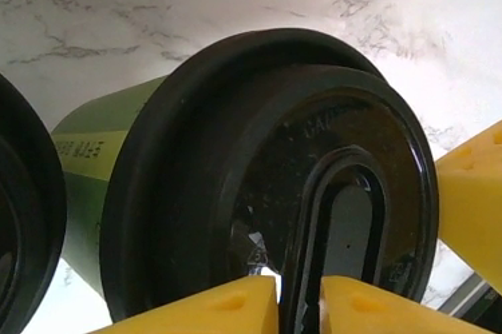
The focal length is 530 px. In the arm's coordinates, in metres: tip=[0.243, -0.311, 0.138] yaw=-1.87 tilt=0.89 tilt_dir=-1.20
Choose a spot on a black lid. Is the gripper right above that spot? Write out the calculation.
Black lid: pixel (275, 160)
Where the gripper would land: (279, 295)
Offset right in the picture ≈ 0.000 m
Offset up in the picture ≈ 0.025 m
Picture right, in the arm's axes = (cos(yaw), sin(yaw)) = (cos(-1.87), sin(-1.87)) = (-0.295, -0.956)
Picture up, in the arm's axes = (-sin(yaw), cos(yaw)) = (0.956, -0.295)
Move = offset right × picture right + offset up × picture up = 0.000 × (-0.295, -0.956) + 0.025 × (0.956, -0.295) = (0.024, -0.007) m
Goal = tip + move = (0.243, -0.311) + (0.024, -0.007) = (0.267, -0.318) m
Length of the move = √(0.024² + (-0.007)²) = 0.025 m
Lined up (within 0.02 m)? 0.025 ≥ 0.02, so no
